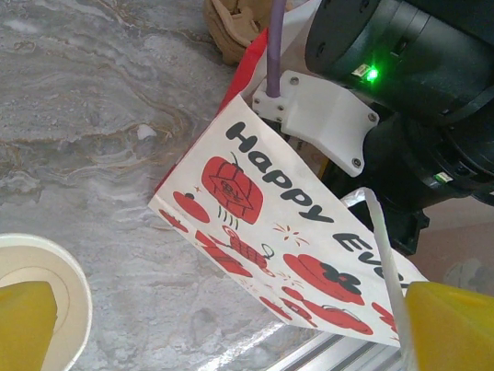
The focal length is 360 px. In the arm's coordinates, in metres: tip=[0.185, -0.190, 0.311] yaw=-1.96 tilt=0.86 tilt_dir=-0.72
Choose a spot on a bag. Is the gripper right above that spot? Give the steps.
Bag: pixel (324, 269)
Where the gripper would land: (121, 298)
Error right in the image ≈ 0.108 m
Error up in the image ≈ 0.018 m
Image right, in the arm's axes = (cos(yaw), sin(yaw)) = (cos(-1.96), sin(-1.96)) = (-0.379, -0.925)
Image up, in the arm's axes = (-sin(yaw), cos(yaw)) = (0.925, -0.379)
Move = error right * image right + error up * image up = 0.108 * (-0.379, -0.925) + 0.018 * (0.925, -0.379) = (-0.024, -0.107) m
Target = tip + move = (0.185, -0.190) + (-0.024, -0.107) = (0.161, -0.297) m
Length of the move = sqrt((-0.024)^2 + (-0.107)^2) = 0.110 m
Lined up (within 0.02 m)? 0.110 >= 0.02, so no
